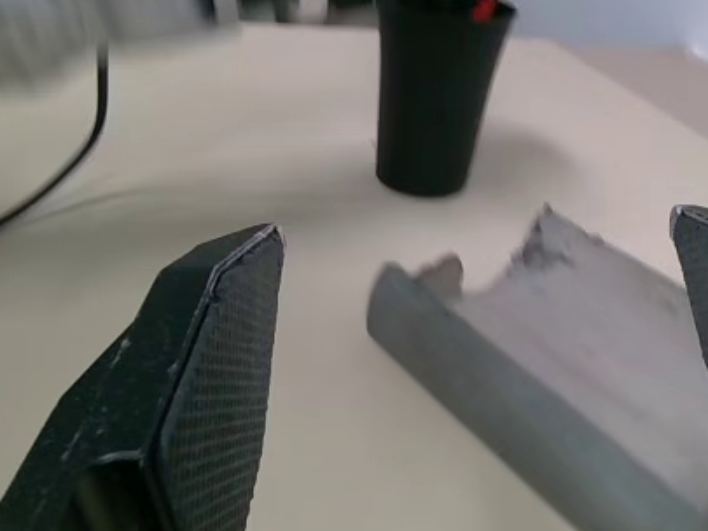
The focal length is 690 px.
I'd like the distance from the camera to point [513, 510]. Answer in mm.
228

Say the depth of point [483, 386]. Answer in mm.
257

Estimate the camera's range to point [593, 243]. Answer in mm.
371

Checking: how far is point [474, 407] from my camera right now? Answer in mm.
257

